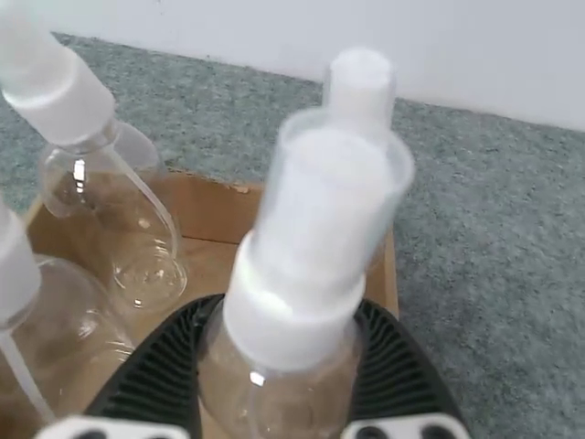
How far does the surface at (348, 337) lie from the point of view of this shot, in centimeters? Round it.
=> about 11 cm
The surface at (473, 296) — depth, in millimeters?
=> about 222 mm
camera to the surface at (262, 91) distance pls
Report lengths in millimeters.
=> about 315 mm
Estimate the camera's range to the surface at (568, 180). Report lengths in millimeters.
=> about 276 mm
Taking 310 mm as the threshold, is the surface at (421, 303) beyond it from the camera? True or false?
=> false
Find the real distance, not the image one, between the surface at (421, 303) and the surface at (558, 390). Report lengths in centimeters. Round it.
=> about 7 cm
